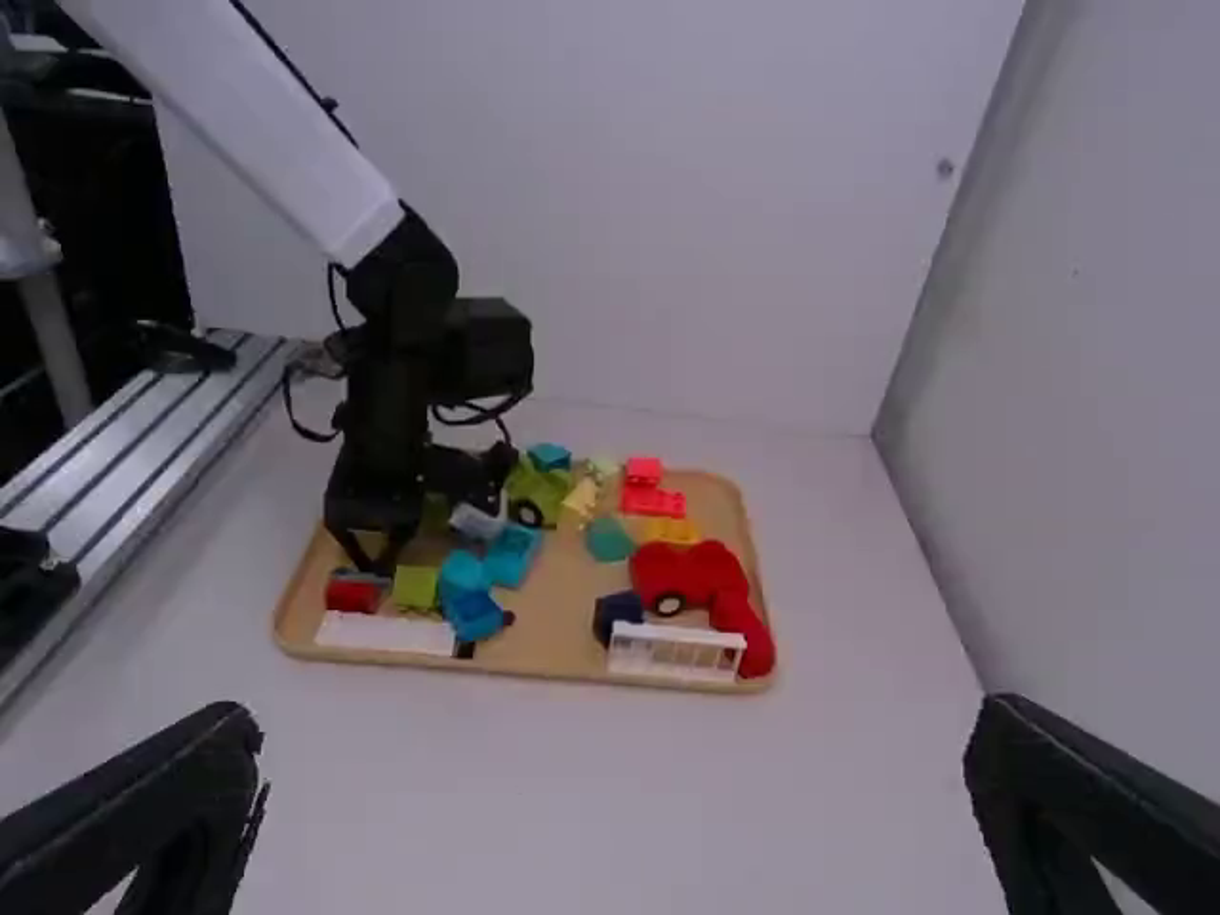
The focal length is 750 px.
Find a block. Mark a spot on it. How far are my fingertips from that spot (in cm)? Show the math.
Where the fingertips would meet: pixel (617, 740), depth ≈ 9.5 cm
Block: pixel (607, 542), depth ≈ 65.5 cm
Forward = object depth - fingertip depth = 65.5 - 9.5 = 56.0 cm
Right of the fingertips ≈ -0.5 cm
Down from the fingertips ≈ 3.1 cm
Distance = √(forward² + right² + down²) = √(56.0² + (-0.5)² + 3.1²) = 56.1 cm
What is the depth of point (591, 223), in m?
0.756
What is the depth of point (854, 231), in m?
0.751
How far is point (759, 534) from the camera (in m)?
0.713
